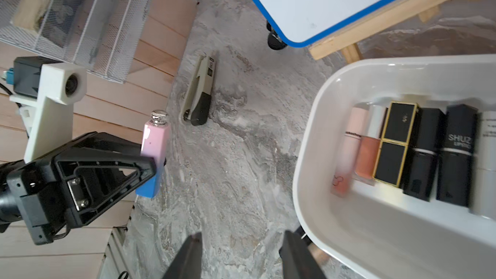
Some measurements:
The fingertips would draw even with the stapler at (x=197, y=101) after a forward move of 40.4 cm.
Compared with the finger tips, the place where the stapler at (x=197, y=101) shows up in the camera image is higher.
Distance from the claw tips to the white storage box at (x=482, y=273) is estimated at 20.3 cm.
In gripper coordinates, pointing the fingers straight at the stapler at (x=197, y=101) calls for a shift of 10.9 cm to the left and 12.6 cm down.
